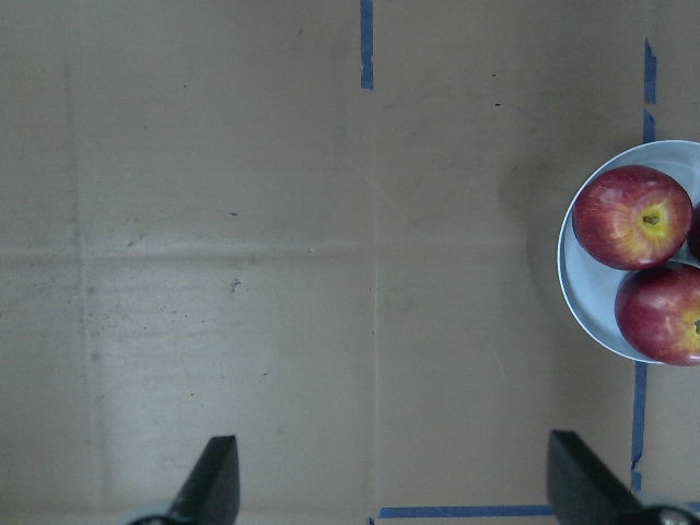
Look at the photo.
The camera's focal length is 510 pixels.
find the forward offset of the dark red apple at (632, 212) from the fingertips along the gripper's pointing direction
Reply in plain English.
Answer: About 8.3 inches along the axis.
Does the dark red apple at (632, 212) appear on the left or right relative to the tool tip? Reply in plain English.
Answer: Should be right.
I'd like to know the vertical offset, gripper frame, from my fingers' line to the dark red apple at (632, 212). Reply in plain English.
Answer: I'd say 2.9 inches up.
